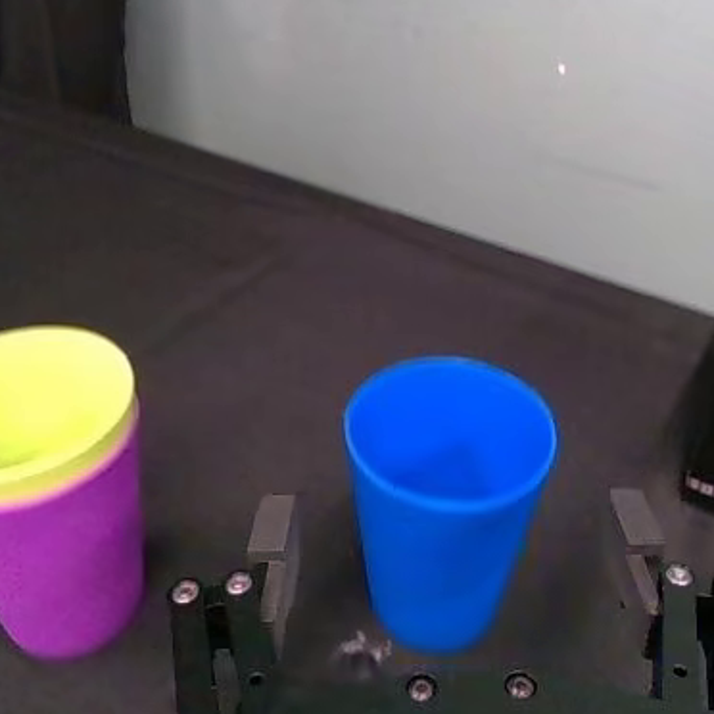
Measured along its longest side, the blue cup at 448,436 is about 9.4 cm.
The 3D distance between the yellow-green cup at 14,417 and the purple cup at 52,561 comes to 5.3 cm.
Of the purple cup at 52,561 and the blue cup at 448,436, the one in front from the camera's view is the purple cup.
